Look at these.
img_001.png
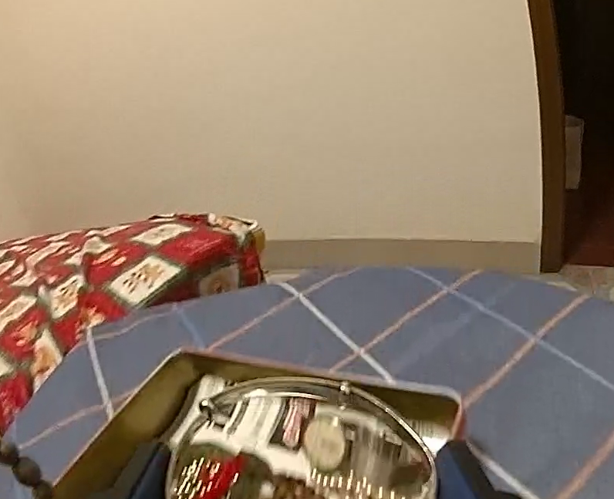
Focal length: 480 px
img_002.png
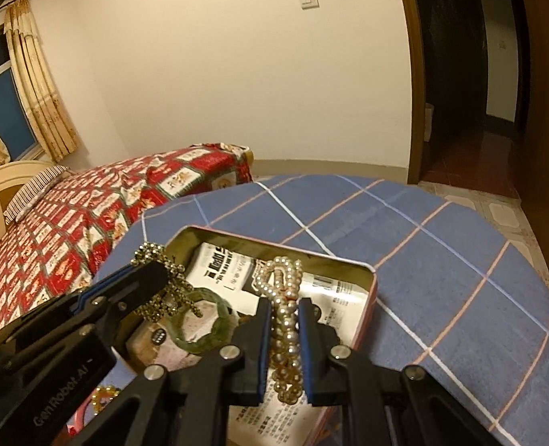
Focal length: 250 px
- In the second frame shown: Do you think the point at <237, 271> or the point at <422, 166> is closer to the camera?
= point at <237, 271>
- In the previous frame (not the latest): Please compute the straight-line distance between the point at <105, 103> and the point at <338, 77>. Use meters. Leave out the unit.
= 0.89
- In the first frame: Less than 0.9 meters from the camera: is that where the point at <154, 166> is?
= No
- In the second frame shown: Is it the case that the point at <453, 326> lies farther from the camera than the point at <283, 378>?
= Yes
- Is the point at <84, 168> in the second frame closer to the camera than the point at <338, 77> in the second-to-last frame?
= No
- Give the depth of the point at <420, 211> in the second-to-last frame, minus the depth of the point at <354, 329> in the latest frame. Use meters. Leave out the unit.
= 1.27
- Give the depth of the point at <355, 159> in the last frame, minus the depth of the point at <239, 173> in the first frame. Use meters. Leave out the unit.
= -0.27
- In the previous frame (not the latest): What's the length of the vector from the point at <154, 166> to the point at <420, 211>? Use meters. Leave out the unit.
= 0.97
